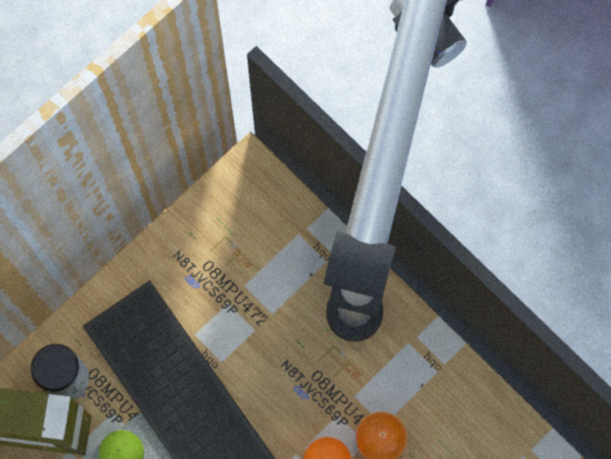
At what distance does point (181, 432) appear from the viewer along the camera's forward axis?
2244 millimetres

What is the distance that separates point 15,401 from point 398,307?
633mm

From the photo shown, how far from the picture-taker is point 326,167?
224.4cm

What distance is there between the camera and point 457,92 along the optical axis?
3.232 m

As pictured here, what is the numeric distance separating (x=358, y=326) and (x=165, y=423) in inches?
13.32

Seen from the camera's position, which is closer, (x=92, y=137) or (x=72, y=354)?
(x=92, y=137)

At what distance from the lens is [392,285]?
7.623ft

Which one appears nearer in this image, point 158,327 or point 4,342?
point 158,327

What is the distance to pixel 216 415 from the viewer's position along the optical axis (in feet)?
7.385

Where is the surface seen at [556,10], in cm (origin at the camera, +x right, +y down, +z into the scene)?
(57.3, -50.1, 328.4)

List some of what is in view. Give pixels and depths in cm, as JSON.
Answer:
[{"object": "keyboard", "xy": [172, 381], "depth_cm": 226.5}]

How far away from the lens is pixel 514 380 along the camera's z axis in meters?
2.312

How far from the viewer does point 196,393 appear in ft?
7.413

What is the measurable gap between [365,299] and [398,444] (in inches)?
11.83

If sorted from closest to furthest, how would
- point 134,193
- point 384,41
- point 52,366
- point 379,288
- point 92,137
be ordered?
point 379,288 < point 92,137 < point 52,366 < point 134,193 < point 384,41

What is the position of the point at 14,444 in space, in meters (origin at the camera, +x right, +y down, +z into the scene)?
(-0.446, 0.329, 2.204)

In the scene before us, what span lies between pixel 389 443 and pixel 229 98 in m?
0.624

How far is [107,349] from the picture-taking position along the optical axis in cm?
227.7
